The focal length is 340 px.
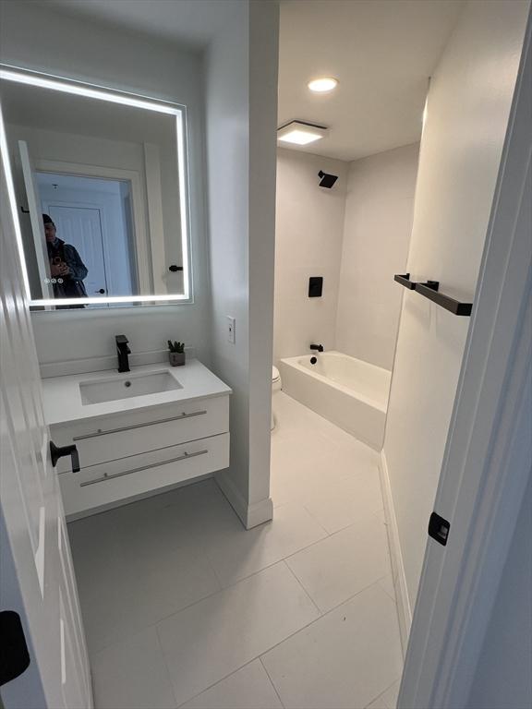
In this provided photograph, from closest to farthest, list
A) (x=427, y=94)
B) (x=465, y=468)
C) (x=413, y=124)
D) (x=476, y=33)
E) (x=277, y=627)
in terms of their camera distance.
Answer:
(x=465, y=468)
(x=476, y=33)
(x=277, y=627)
(x=427, y=94)
(x=413, y=124)

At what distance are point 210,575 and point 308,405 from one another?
1.88 m

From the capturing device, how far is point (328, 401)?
2.98m

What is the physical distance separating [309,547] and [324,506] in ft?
1.05

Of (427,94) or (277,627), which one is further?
(427,94)

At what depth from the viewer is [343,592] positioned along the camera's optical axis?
149 cm

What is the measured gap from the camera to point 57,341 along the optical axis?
1.67 meters

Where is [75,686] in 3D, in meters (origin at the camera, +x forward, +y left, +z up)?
(0.72, 0.40, -0.70)

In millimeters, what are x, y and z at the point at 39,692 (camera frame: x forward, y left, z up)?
(407, 269, -401)

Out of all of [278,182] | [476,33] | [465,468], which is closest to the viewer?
[465,468]

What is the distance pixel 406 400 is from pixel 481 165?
109cm

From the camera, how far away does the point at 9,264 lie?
623 millimetres

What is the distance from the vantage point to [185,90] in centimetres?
170

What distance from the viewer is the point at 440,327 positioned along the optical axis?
1.33 m

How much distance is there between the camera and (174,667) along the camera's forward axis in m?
1.20

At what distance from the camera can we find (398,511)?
1699 millimetres

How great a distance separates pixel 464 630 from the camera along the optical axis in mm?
666

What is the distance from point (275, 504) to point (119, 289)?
58.0 inches

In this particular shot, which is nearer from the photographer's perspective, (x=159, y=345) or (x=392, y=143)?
(x=159, y=345)

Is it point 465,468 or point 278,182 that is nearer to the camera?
point 465,468

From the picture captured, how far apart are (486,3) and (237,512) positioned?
230cm

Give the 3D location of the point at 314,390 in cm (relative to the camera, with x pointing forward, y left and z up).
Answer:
(314, -44, -33)

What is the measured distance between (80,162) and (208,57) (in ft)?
2.51
